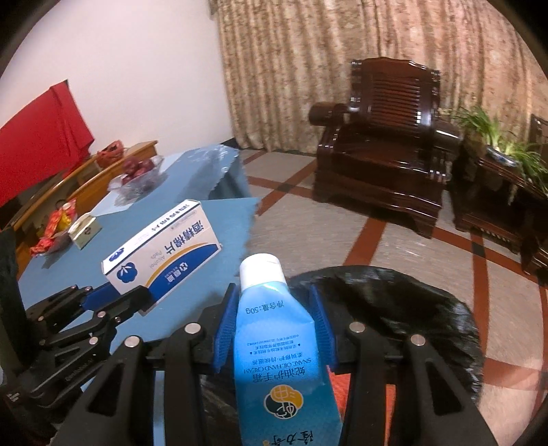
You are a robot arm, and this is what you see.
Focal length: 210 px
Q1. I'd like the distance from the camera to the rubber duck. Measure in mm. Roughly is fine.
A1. not in frame

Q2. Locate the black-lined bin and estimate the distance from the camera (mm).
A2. (411, 309), 227 mm

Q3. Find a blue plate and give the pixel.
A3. blue plate not visible

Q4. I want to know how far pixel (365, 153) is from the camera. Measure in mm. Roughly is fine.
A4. 1043

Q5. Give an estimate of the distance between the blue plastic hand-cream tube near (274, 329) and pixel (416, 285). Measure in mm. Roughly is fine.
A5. 218

